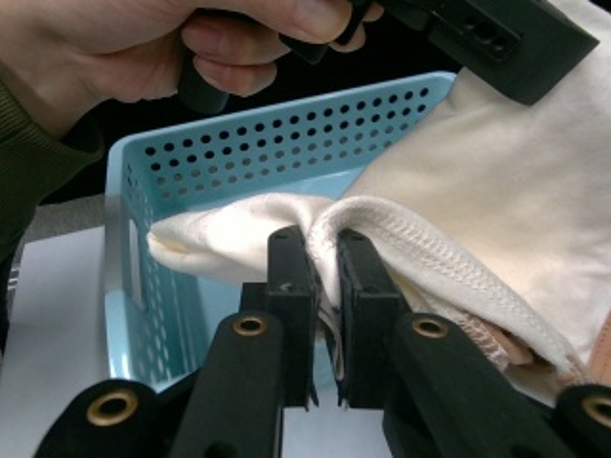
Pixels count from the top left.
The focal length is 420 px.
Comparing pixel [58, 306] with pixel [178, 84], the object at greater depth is pixel [58, 306].
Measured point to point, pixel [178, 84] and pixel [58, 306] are 8.8 inches apart.
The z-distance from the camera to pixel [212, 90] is 7.3 inches.
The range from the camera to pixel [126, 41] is 5.9 inches.
